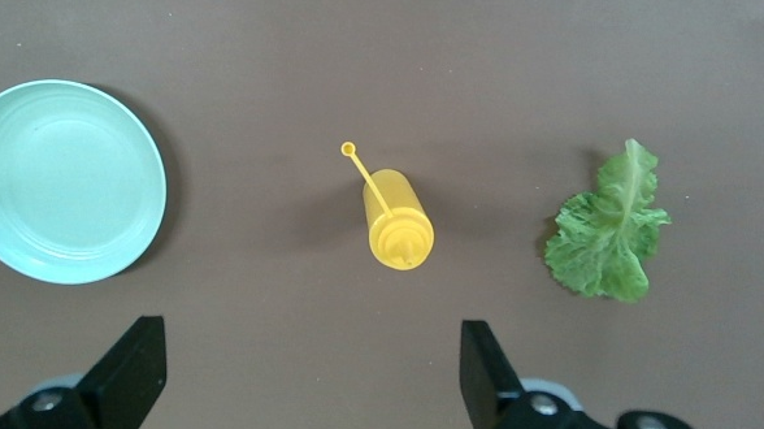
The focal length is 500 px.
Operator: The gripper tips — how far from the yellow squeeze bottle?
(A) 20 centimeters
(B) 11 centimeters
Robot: A
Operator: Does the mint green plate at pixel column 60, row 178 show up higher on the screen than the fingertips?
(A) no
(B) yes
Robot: B
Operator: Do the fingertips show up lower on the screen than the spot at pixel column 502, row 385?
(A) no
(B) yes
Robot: A
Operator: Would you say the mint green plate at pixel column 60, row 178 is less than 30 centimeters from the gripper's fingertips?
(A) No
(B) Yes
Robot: A
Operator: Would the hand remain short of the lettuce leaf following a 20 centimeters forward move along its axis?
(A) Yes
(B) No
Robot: A
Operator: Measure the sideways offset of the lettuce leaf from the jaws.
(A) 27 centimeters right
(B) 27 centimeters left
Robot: A
